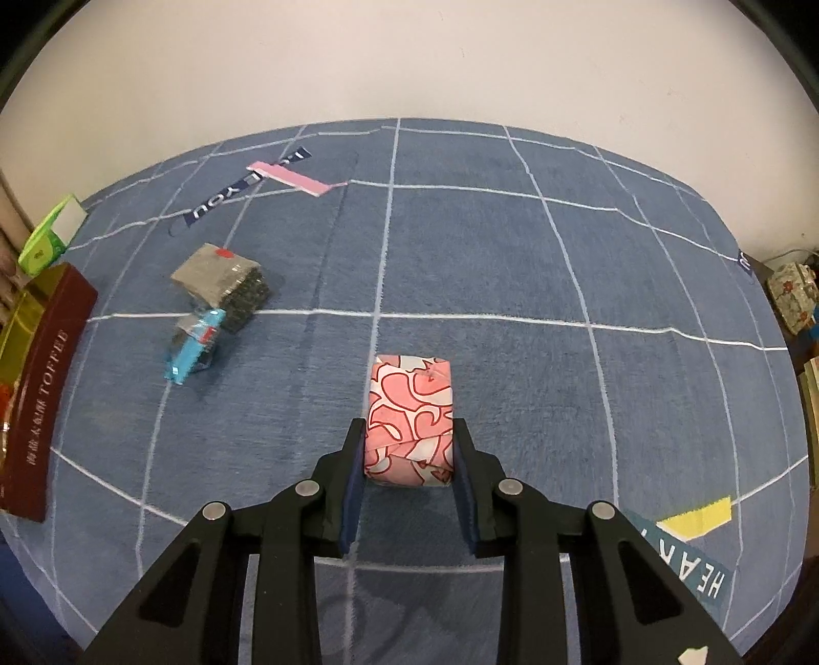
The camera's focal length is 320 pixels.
Operator: With the least rotation, the arm should get the blue gridded cloth at (621, 363) off the edge of the image. Should the camera yaw left or right?
Robot: left
Operator: A puck slides from the blue gridded cloth at (621, 363) horizontally toward the left border of the image. Will it go over the image's central vertical line?
Robot: yes
